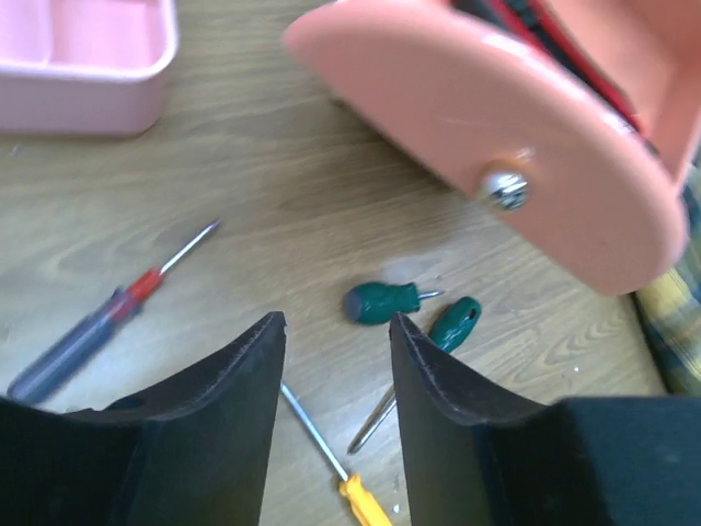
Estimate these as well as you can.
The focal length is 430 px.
<question>How far back is pixel [530, 385] relative to pixel [248, 201], as seen by the camera, in cm?</question>
<answer>about 7.2 centimeters</answer>
<question>How far back is pixel [504, 58] relative to pixel [468, 373], as seen by the camera, in cm?</question>
<answer>about 4.4 centimeters</answer>
<question>Pixel [390, 448] — depth, in cm?</question>
<answer>about 33.2 centimeters</answer>
<question>Is the distance from the camera to pixel [562, 375] greater than the distance to pixel [225, 70]? True or false?</question>
<answer>true</answer>
<question>In the actual world, pixel [562, 375] is how far from pixel [530, 385], in cm?</question>
<answer>about 4.4 centimeters</answer>
<question>Please determine how far apart pixel [504, 58] and pixel [390, 448] are. (Unit: cm)</question>
<answer>about 28.5 centimeters</answer>
